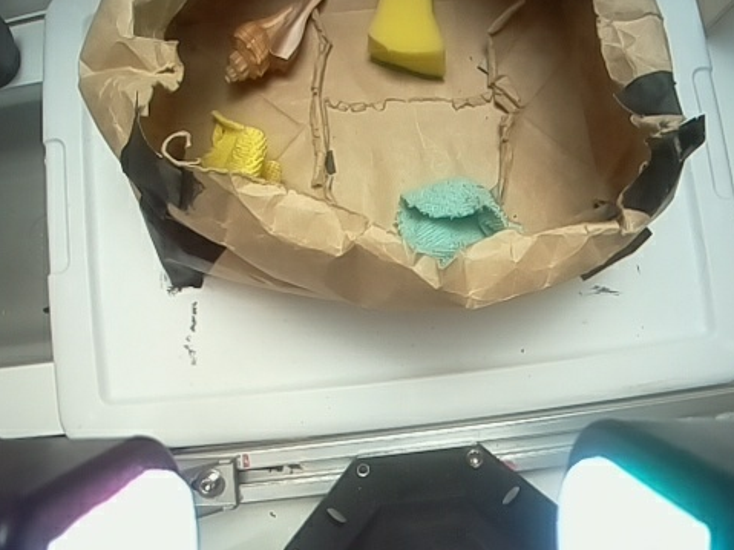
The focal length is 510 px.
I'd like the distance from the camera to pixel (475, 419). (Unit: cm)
I'd say 29.7cm.
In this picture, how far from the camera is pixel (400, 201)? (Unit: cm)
That's 29.4cm.
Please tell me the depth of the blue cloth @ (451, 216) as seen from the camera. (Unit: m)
It's about 0.285m away.
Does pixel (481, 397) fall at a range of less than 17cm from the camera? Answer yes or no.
No
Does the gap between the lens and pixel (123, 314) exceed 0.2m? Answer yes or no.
Yes
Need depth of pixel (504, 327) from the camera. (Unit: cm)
That's 30.2cm.
